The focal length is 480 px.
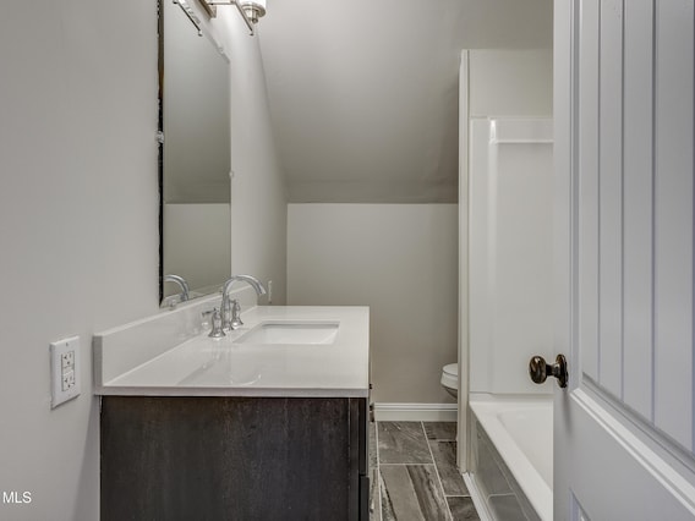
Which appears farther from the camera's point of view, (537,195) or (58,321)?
(537,195)

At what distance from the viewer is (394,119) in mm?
2909

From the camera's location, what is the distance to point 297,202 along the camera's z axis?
11.2ft

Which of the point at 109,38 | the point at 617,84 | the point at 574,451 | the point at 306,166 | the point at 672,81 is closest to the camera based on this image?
the point at 672,81

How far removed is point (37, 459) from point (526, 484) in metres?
1.52

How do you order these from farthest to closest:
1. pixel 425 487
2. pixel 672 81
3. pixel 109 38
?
pixel 425 487 > pixel 109 38 > pixel 672 81

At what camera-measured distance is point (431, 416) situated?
3338 millimetres

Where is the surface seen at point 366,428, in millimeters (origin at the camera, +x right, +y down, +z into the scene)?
(43, 378, 1084)

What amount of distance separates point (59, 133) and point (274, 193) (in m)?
2.06

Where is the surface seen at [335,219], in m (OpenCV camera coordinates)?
(-0.08, -0.29, 3.41)

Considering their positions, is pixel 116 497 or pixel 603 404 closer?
pixel 603 404

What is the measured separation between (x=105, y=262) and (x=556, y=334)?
1.03m

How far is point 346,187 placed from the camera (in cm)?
332

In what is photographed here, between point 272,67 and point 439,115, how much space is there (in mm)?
1008

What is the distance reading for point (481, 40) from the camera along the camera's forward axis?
251 cm

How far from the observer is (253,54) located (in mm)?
2515

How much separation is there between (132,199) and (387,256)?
2304mm

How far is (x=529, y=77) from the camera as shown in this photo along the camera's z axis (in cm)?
250

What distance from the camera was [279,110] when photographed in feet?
9.51

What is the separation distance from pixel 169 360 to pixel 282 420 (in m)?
0.44

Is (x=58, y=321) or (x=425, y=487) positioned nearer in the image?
(x=58, y=321)

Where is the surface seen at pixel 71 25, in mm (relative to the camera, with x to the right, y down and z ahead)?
(-556, -476, 990)

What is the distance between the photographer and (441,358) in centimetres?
340
